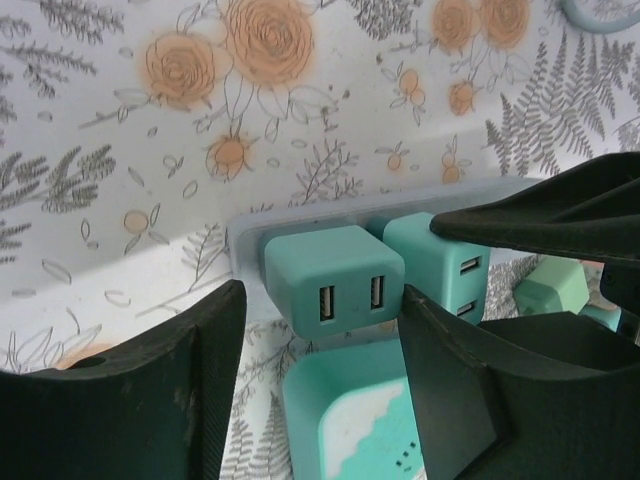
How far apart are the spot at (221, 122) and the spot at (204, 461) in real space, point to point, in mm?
129
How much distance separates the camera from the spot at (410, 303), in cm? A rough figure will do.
12
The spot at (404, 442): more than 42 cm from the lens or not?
no
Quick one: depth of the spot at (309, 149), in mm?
190
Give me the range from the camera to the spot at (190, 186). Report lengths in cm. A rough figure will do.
17
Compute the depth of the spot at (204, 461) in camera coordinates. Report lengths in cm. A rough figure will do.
10
